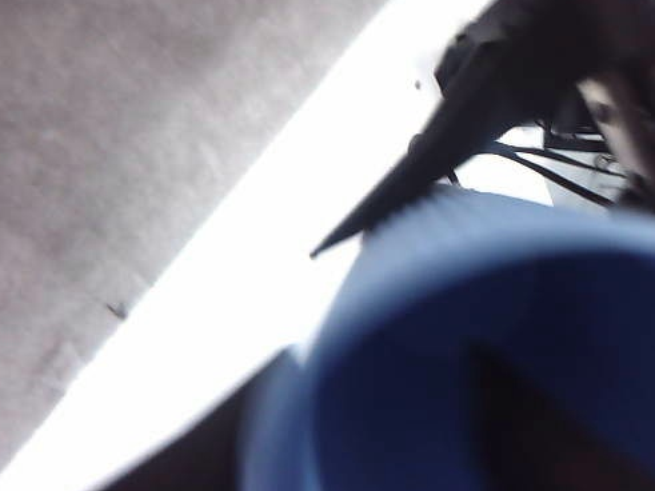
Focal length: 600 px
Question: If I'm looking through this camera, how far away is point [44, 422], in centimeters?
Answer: 23.1 cm

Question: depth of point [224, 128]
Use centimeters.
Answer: 26.4 cm

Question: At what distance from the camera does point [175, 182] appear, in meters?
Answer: 0.251 m

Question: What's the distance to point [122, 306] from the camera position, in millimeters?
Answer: 244 mm

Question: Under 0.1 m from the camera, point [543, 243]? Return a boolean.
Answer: False

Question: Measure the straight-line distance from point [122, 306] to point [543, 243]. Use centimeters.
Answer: 16.9 cm

